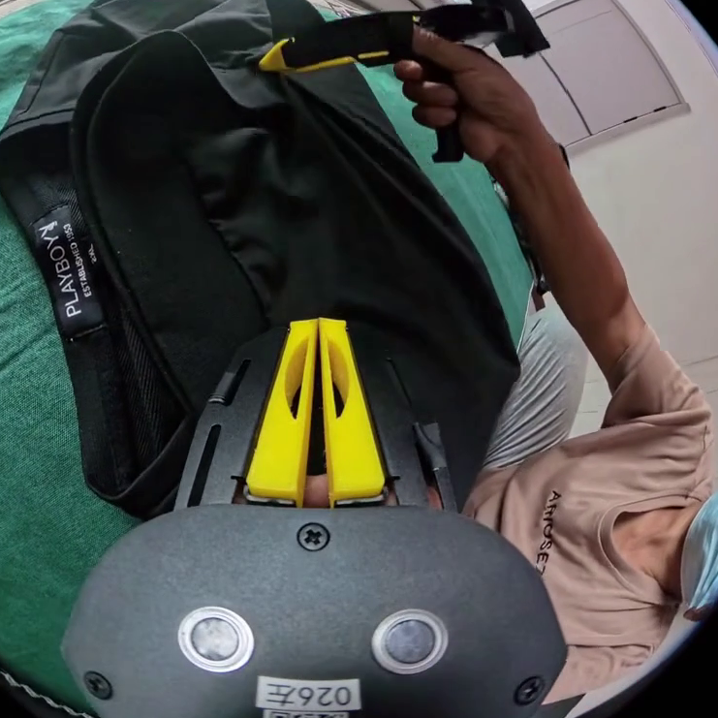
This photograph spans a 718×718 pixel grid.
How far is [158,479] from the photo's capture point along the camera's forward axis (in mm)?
99

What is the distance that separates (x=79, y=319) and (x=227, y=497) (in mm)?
121

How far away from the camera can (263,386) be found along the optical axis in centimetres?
8.7

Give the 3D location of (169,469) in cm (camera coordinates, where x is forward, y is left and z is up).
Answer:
(10.5, 8.8, -5.5)

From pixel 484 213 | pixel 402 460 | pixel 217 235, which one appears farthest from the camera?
pixel 484 213

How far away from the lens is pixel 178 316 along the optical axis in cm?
11.8

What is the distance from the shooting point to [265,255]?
0.164 meters

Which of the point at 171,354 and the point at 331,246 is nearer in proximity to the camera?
the point at 171,354

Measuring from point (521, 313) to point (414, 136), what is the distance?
1.433ft

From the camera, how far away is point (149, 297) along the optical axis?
0.347 ft

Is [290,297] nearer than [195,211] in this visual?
No

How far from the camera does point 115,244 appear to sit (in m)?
0.091

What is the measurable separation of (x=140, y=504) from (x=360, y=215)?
26.7 centimetres

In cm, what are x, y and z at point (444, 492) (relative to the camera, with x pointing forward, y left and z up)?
(6.9, -2.4, -3.6)

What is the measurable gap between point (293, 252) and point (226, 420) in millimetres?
144

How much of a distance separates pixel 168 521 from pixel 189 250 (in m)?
0.135

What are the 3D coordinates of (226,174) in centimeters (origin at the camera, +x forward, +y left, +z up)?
(14.1, 8.6, 12.2)

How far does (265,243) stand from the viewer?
16.5 cm

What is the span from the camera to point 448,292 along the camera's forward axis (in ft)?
0.979

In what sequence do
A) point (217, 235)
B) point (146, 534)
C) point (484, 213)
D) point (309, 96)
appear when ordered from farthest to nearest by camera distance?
point (484, 213) → point (309, 96) → point (217, 235) → point (146, 534)

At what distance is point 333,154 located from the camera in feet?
0.688

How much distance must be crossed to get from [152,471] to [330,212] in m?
0.221

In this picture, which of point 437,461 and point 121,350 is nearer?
point 437,461
